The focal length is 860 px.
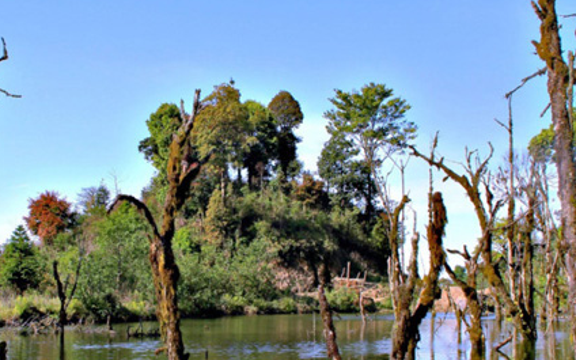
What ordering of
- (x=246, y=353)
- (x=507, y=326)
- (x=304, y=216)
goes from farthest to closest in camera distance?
(x=304, y=216) → (x=507, y=326) → (x=246, y=353)

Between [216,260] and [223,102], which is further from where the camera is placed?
[223,102]

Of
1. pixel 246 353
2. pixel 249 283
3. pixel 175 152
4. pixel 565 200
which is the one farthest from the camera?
pixel 249 283

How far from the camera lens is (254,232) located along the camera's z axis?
5787cm

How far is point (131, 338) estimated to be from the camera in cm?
2970

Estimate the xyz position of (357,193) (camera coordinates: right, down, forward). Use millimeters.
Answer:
(5347, 1036, 67682)

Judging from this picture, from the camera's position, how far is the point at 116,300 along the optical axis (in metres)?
37.0

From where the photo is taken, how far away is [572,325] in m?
14.1

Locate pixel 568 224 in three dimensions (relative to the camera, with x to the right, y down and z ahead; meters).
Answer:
(4.39, 0.70, 14.10)

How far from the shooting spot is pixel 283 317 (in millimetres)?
45213

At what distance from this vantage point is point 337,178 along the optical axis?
6631cm

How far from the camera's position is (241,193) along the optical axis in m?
62.1

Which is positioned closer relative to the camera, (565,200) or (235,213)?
(565,200)

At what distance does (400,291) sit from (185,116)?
535cm

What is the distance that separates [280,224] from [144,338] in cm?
2907

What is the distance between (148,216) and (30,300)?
67.0 feet

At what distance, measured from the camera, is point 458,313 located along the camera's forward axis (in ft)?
88.2

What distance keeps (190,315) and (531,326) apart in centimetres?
2186

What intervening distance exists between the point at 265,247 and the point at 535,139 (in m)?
23.6

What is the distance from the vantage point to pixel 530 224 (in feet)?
78.1

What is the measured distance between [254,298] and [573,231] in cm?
3652

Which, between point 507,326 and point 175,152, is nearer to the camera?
point 175,152

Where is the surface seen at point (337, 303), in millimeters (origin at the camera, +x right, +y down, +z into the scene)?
(2862, 7252, 51496)
